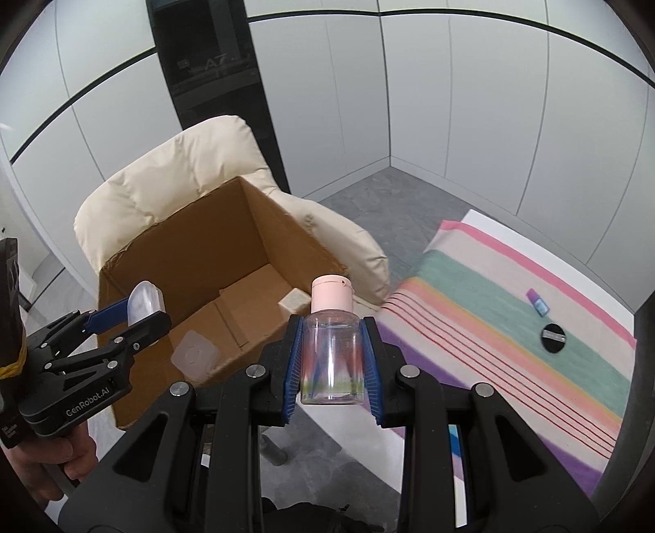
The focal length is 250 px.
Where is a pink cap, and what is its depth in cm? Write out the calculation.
Pixel: (330, 291)
Edges: (311, 293), (353, 293)
Size in the image = 353 - 311 = 42 px
True size ≈ 2.0 cm
Distance = focal length × true size / size in the image = 250 × 2.0 / 42 = 11.9 cm
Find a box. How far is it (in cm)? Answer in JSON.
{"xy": [230, 254], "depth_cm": 46.2}
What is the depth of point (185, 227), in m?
0.367
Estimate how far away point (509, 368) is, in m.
0.277
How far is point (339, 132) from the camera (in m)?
1.223
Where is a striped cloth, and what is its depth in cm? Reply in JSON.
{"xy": [462, 321], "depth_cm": 34.8}
